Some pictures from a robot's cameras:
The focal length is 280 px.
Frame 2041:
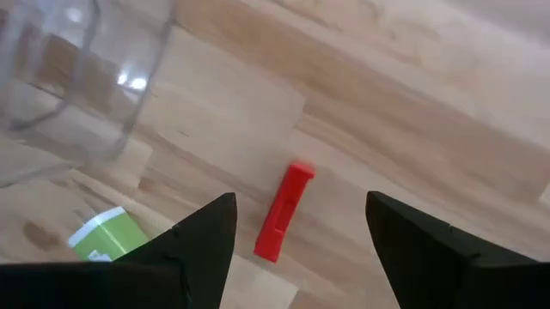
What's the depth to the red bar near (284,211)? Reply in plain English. The distance from the camera to the red bar near (284,211) is 6.5 inches.
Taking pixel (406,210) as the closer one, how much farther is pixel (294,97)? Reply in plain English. The depth of pixel (294,97) exceeds that of pixel (406,210) by 4.1 inches.
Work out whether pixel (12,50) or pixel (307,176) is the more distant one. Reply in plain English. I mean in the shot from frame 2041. As for pixel (12,50) and pixel (307,176), the farther away is pixel (12,50).
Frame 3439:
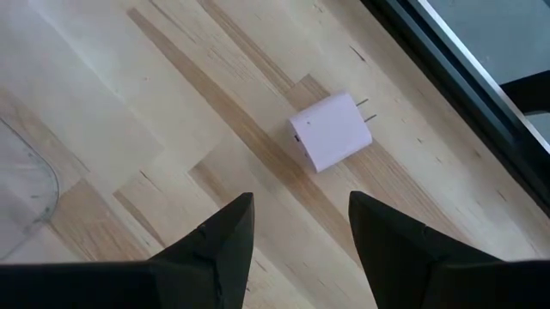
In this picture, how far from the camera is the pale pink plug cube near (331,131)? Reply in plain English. Seen from the camera, the pale pink plug cube near (331,131) lies at a depth of 7.2 inches.
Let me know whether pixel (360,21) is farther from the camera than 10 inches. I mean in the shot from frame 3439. No.
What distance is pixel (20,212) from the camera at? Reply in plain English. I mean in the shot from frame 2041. The estimated depth of pixel (20,212) from the camera is 9.0 inches.
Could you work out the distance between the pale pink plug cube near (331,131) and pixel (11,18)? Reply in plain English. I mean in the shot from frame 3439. From the pale pink plug cube near (331,131) to pixel (11,18) it is 8.9 inches.
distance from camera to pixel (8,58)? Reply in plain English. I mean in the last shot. Relative to the camera, pixel (8,58) sits at a depth of 7.3 inches.
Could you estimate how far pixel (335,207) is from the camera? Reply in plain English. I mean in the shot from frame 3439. Pixel (335,207) sits 8.3 inches from the camera.
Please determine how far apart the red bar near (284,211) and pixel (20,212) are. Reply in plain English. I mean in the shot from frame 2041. The actual distance between the red bar near (284,211) and pixel (20,212) is close to 9.0 inches.
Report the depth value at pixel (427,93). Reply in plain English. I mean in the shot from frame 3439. In camera coordinates, pixel (427,93) has a depth of 8.8 inches.
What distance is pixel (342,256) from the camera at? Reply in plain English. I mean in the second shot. The estimated depth of pixel (342,256) from the camera is 8.3 inches.
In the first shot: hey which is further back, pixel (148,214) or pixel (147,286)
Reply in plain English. As for pixel (148,214) and pixel (147,286), the farther away is pixel (148,214).
